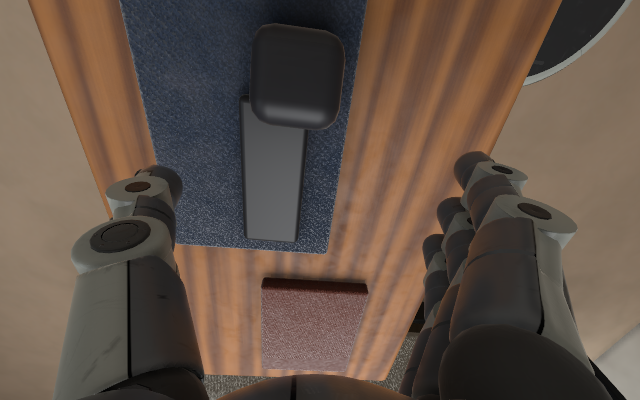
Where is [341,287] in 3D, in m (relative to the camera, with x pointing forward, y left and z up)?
(0.471, -0.040, -0.163)

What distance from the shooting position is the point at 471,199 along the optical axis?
112mm

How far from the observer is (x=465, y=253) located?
0.11 meters

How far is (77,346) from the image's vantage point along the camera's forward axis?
0.06 metres

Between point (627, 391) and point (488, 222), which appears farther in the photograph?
point (627, 391)

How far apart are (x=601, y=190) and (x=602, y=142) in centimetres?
29.0

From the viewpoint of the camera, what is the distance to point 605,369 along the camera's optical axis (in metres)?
2.07

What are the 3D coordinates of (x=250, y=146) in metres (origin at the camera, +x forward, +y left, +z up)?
(0.296, 0.082, 0.063)

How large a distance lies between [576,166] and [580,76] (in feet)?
1.44

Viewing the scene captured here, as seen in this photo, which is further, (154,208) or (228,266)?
(228,266)

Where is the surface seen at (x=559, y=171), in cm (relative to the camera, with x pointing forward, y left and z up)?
(124.9, -118.4, 14.1)

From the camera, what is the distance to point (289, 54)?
8.70 inches

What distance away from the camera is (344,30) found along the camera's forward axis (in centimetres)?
25.6

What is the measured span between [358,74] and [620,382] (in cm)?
323.8

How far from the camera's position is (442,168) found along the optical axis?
0.37 metres

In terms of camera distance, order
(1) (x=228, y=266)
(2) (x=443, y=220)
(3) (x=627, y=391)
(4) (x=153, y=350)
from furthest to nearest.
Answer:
(3) (x=627, y=391), (1) (x=228, y=266), (2) (x=443, y=220), (4) (x=153, y=350)

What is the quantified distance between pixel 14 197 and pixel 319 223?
5.841 ft

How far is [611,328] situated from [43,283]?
3.98 m

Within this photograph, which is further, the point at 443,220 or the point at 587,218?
the point at 587,218

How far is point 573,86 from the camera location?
1054mm

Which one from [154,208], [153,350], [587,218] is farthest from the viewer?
[587,218]

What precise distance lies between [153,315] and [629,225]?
2.25m

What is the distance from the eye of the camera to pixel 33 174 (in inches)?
47.70
